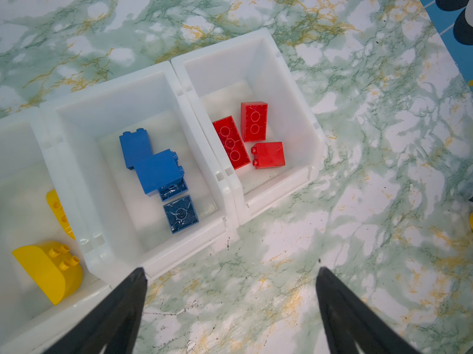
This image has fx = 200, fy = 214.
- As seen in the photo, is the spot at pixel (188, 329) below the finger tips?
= yes
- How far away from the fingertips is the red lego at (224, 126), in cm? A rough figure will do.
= 19
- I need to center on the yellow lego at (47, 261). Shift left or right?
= left
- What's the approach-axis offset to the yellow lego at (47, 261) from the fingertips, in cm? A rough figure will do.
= 7
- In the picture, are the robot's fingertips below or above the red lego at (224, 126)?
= below
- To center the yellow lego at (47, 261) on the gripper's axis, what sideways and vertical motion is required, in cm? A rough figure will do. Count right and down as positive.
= [-17, 7]
